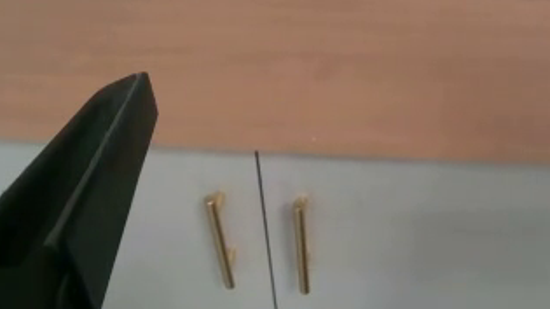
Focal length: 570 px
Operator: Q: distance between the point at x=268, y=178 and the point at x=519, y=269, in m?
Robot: 0.290 m.
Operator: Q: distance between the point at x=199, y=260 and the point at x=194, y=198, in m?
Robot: 0.125 m.
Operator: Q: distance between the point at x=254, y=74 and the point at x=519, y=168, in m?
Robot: 0.247 m.
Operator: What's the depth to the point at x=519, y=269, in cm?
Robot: 58.3 cm.
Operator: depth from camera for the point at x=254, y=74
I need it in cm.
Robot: 52.3 cm.
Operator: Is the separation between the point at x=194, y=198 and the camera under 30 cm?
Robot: No.
